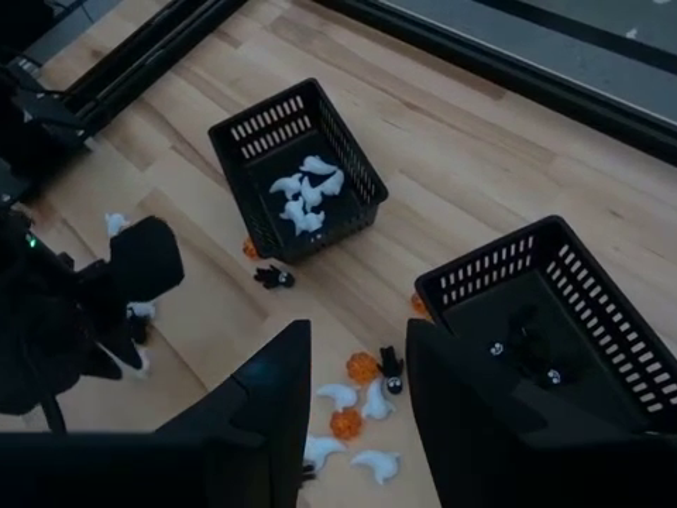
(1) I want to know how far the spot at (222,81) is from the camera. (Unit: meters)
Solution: The spot at (222,81) sits about 0.533 m away.
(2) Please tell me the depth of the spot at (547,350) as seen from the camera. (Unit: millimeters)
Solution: Maybe 336 mm.
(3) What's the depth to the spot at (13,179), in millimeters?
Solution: Looks like 498 mm.
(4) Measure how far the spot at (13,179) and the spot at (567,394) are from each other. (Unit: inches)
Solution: About 22.8 in apart.
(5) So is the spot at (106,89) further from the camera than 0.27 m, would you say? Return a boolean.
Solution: True
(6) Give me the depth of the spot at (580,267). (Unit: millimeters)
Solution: Roughly 324 mm.
